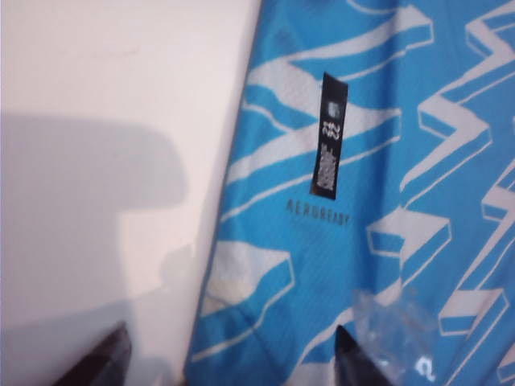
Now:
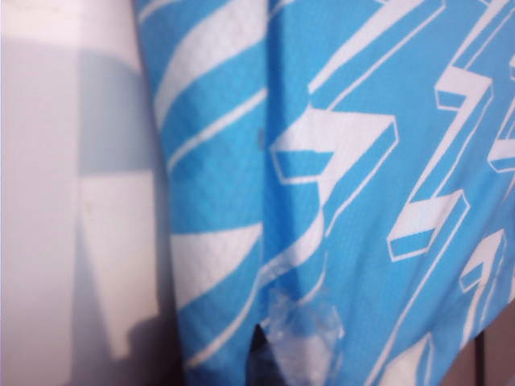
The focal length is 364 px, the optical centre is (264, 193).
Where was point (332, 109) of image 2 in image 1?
[406, 208]
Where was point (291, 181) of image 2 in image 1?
[379, 253]
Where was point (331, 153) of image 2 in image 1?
[404, 239]
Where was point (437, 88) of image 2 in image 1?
[483, 202]
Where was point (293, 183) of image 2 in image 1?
[380, 255]
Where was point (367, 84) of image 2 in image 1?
[432, 193]
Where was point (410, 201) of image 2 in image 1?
[458, 288]
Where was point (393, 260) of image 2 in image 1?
[442, 334]
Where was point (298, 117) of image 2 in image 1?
[391, 211]
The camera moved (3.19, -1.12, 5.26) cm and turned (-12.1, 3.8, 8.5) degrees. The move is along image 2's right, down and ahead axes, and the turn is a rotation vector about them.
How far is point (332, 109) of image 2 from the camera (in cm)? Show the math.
In image 1: (406, 208)
Lens distortion: small
With the camera's turn undone = (406, 208) rotated by (12.1, -3.8, -8.5) degrees = (376, 112)
Disparity in x = 376 - 332 = 44 px
Pixels from centre = 376 - 264 = 112 px
Depth = (focal length · move right - pixels from centre · move ahead) / disparity = (364 · 3.19 - 112 · 5.26) / 44 = (1161.16 - 589.12) / 44 = 572.04 / 44 = 13.0 cm
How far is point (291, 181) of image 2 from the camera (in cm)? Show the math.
In image 1: (379, 253)
Lens distortion: small
With the camera's turn undone = (379, 253) rotated by (12.1, -3.8, -8.5) degrees = (354, 160)
Disparity in x = 354 - 291 = 63 px
Pixels from centre = 354 - 264 = 90 px
Depth = (focal length · move right - pixels from centre · move ahead) / disparity = (364 · 3.19 - 90 · 5.26) / 63 = (1161.16 - 473.4) / 63 = 687.76 / 63 = 10.9 cm
